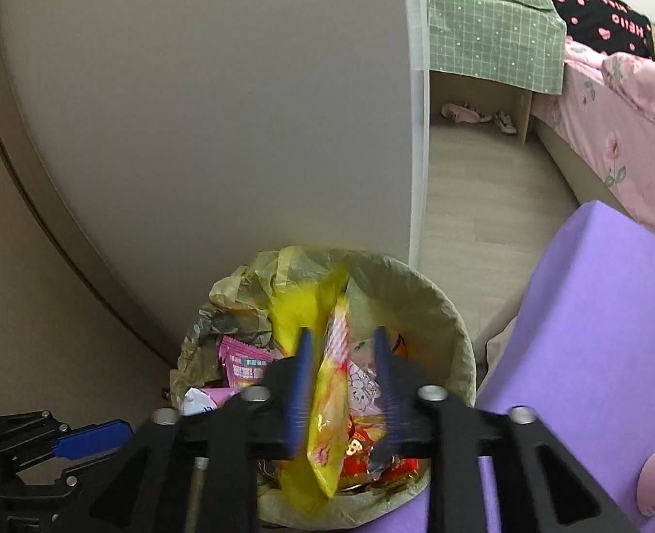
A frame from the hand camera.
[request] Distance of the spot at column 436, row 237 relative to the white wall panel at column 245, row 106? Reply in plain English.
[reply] The 3D distance between the white wall panel at column 245, row 106 and the spot at column 436, row 237 comes to 89.4 centimeters.
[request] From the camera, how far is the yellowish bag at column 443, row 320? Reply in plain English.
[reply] Along the camera's viewing axis, the yellowish bag at column 443, row 320 is 20.6 centimeters out.
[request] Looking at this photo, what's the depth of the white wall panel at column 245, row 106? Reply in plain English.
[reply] The white wall panel at column 245, row 106 is at a depth of 17.5 centimeters.
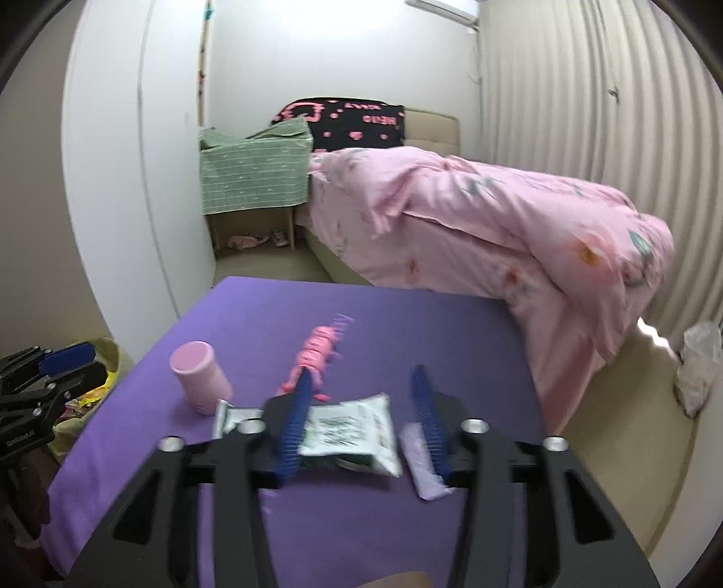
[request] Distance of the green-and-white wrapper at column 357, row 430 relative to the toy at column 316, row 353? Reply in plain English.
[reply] The 3D distance between the toy at column 316, row 353 and the green-and-white wrapper at column 357, row 430 comes to 11.7 centimeters.
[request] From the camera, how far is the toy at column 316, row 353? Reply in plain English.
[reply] Along the camera's viewing axis, the toy at column 316, row 353 is 31.7 centimeters out.
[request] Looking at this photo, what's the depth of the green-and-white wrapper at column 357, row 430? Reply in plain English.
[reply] The green-and-white wrapper at column 357, row 430 is at a depth of 22.4 centimeters.
